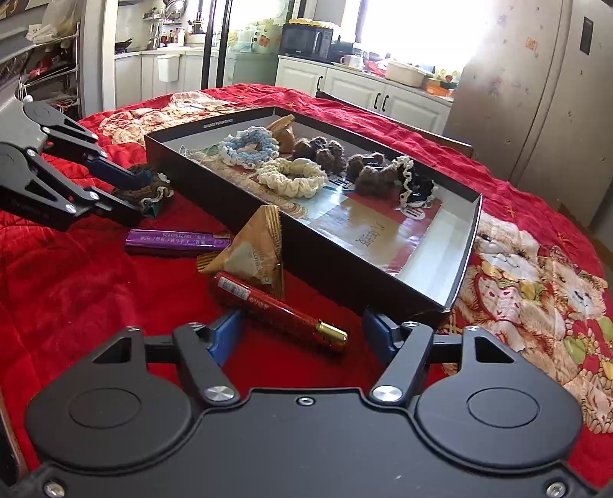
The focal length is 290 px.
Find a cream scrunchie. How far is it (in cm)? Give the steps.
Position in the image: (273, 172)
Endpoints: (258, 176), (327, 179)
Apparent size = sqrt((327 - 258)**2 + (179 - 176)**2) = 69 px
Real size ~ 6.8 cm
Depth = focal length * real size / apparent size = 290 * 6.8 / 69 = 28.6 cm
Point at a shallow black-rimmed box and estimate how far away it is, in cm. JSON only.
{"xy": [311, 253], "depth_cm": 17.8}
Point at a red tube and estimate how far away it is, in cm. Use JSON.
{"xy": [233, 291], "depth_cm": 15.4}
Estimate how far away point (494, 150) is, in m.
1.067
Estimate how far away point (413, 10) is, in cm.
153.4
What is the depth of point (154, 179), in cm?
23.6
